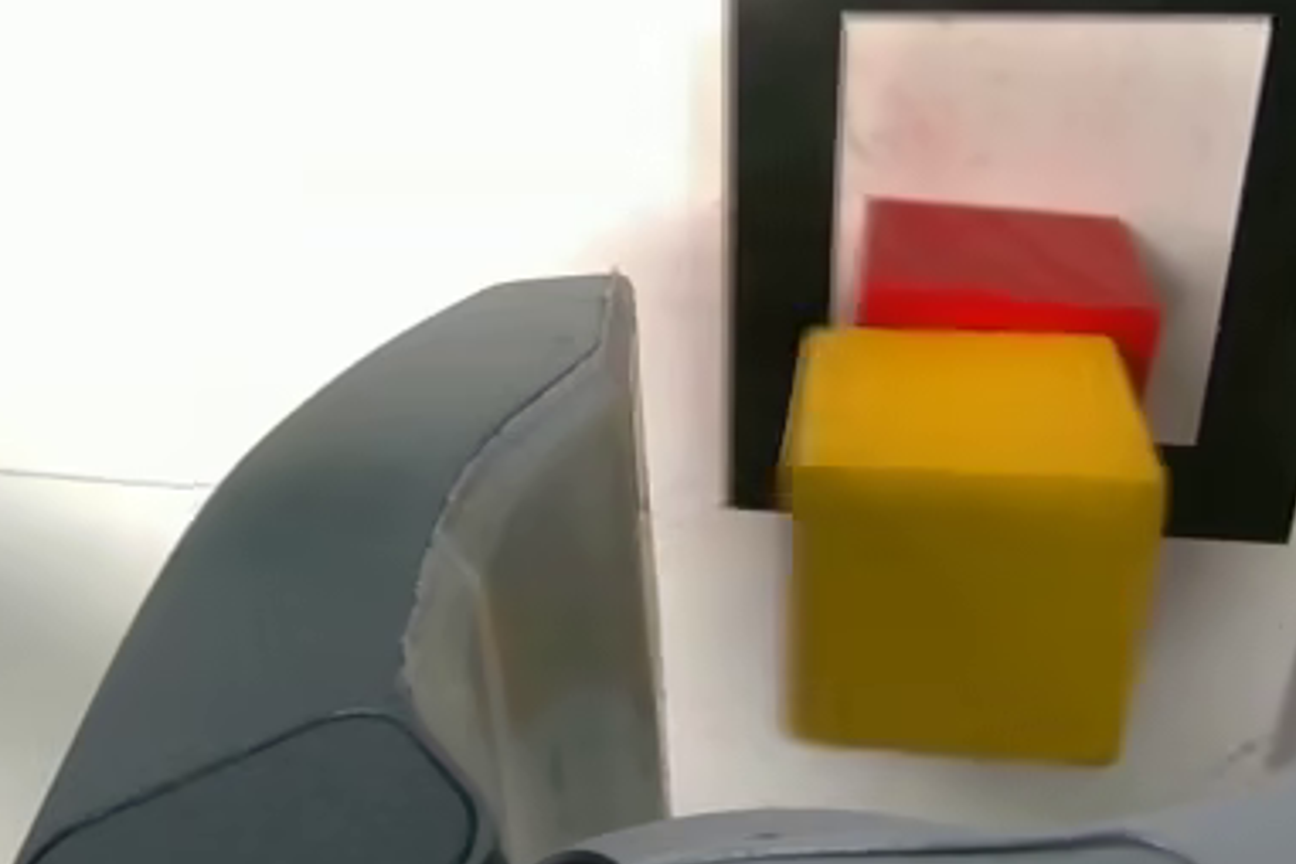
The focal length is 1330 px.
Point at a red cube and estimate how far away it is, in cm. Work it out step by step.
Pixel: (950, 267)
Endpoints: (866, 242), (1156, 313)
Apparent span = sqrt((1156 - 866)^2 + (313 - 242)^2) = 299 px
Physical span: about 4.2 cm
Depth = focal length * physical span / apparent span = 1330 * 4.2 / 299 = 18.7 cm
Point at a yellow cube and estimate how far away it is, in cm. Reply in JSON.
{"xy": [974, 481], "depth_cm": 15.1}
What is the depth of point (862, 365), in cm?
17.3
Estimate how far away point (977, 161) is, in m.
0.209
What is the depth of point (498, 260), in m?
0.231
